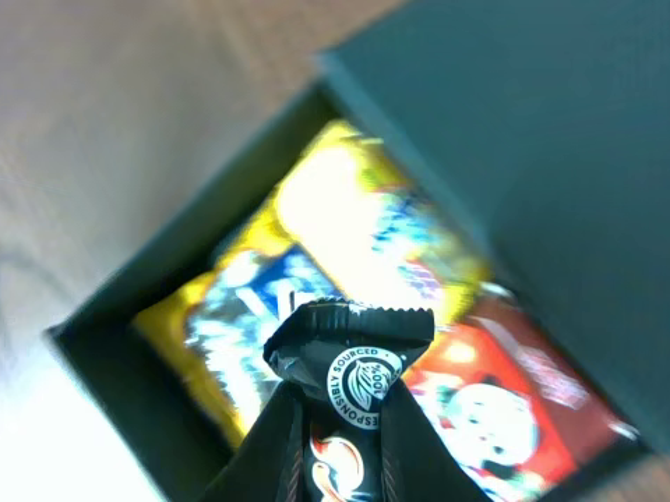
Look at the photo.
the spot at pixel column 450, row 423 z distance from camera (cm): 17
farthest of the spot at pixel column 592, row 172 and the spot at pixel column 137, row 161: spot at pixel column 137, row 161
nearer item, the spot at pixel column 586, row 300 vs the spot at pixel column 302, row 75: spot at pixel column 586, row 300
